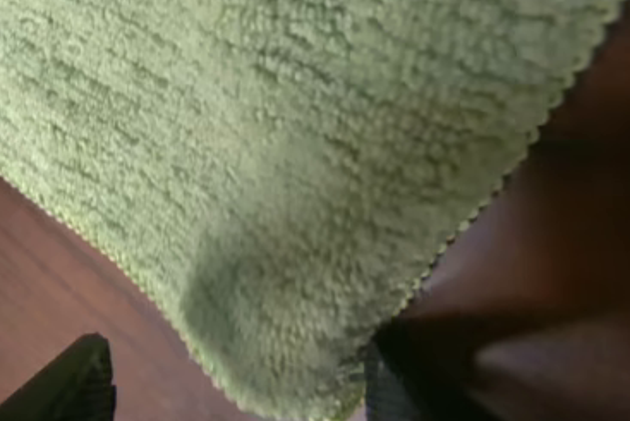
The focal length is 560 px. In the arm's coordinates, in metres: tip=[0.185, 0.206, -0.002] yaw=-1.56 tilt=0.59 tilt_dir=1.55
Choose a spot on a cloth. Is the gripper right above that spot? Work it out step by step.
Cloth: pixel (253, 54)
Spot straight below the gripper: (264, 343)
Error right in the image ≈ -0.004 m
Error up in the image ≈ 0.052 m
Image right, in the arm's axes = (cos(yaw), sin(yaw)) = (cos(-1.56), sin(-1.56)) = (0.011, -1.000)
Image up, in the arm's axes = (-sin(yaw), cos(yaw)) = (1.000, 0.011)
Move = error right × image right + error up × image up = -0.004 × (0.011, -1.000) + 0.052 × (1.000, 0.011) = (0.052, 0.005) m
Goal = tip + move = (0.185, 0.206) + (0.052, 0.005) = (0.237, 0.211) m
Length of the move = √(0.052² + 0.005²) = 0.052 m
Lined up (within 0.02 m)? 0.052 ≥ 0.02, so no
